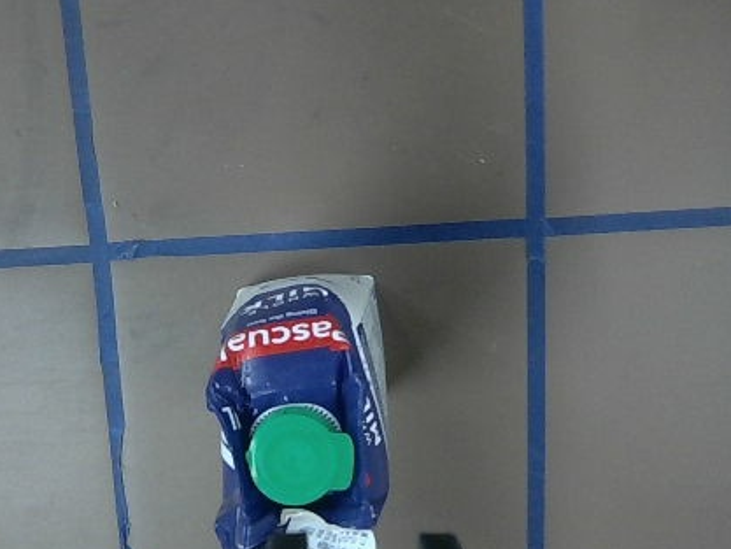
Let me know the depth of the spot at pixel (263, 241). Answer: Roughly 17.3 in.
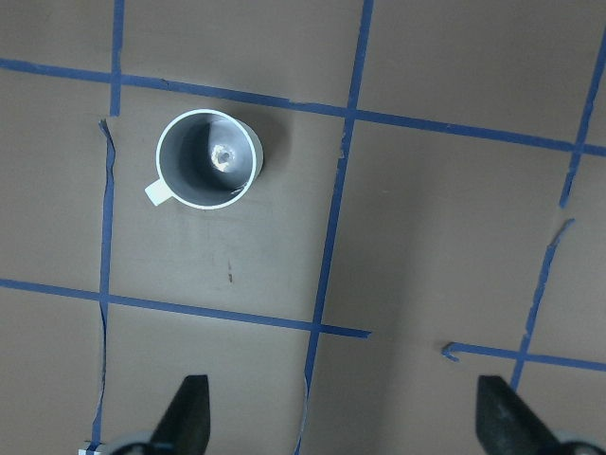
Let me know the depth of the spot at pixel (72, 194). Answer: Roughly 18.5 in.
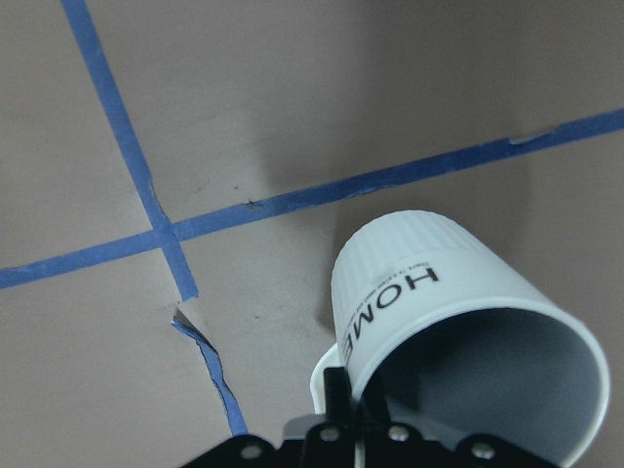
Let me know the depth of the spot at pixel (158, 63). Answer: Roughly 8.4 in.
